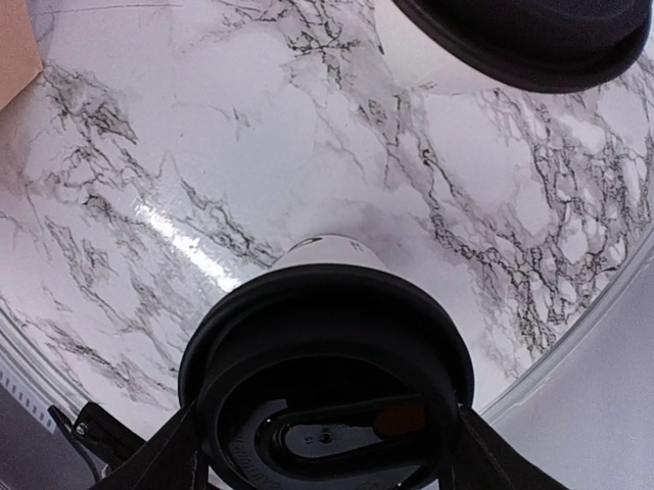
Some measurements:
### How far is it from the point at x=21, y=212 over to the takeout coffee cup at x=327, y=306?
about 26 centimeters

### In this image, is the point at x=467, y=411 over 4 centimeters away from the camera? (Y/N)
Y

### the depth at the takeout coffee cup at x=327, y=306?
about 8 centimeters

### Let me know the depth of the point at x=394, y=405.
about 7 centimeters

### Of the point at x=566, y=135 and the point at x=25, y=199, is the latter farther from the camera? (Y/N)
Y

